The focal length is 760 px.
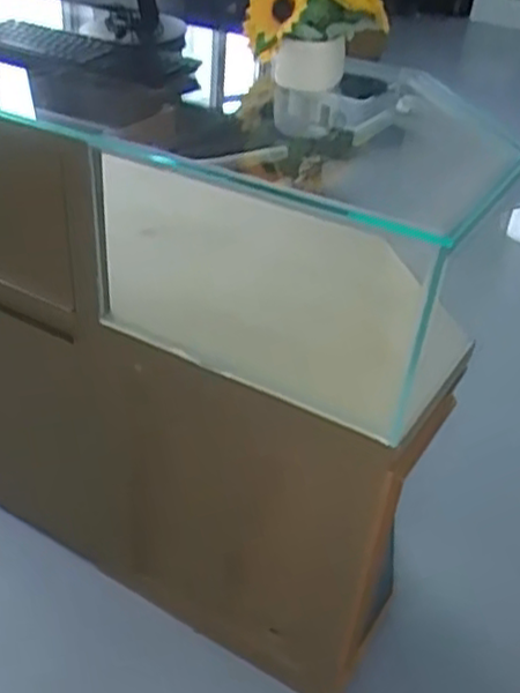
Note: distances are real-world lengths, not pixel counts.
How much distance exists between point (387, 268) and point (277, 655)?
0.813 meters

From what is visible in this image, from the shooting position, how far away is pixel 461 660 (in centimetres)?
155.0

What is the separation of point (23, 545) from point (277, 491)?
31.05 inches

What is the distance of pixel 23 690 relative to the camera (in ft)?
5.332

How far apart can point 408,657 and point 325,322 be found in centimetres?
74.1

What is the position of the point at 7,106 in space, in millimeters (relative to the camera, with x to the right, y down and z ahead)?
(-525, -496, 1585)

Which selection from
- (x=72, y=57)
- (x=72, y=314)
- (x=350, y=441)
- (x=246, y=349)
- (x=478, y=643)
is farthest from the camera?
(x=246, y=349)

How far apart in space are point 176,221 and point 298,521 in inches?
26.53

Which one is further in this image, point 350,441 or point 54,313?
point 54,313

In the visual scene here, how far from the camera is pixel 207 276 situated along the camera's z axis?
1.681m

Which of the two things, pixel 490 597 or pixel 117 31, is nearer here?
pixel 117 31

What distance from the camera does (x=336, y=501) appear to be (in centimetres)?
120.4

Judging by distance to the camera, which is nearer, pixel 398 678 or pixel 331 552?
pixel 331 552

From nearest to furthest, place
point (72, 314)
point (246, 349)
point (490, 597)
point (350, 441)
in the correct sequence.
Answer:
point (350, 441)
point (72, 314)
point (246, 349)
point (490, 597)

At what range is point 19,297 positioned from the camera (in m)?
1.292

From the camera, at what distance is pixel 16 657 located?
165.7 cm

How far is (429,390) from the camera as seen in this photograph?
110.2cm

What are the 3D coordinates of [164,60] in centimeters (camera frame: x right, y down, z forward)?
(-16.0, -46.8, 129.1)

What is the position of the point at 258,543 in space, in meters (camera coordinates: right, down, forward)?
(-0.003, 0.362, 1.376)

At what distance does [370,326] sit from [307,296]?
0.493ft

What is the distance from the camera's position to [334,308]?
1.710 meters

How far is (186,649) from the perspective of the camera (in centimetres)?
159.4

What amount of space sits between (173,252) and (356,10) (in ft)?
1.951
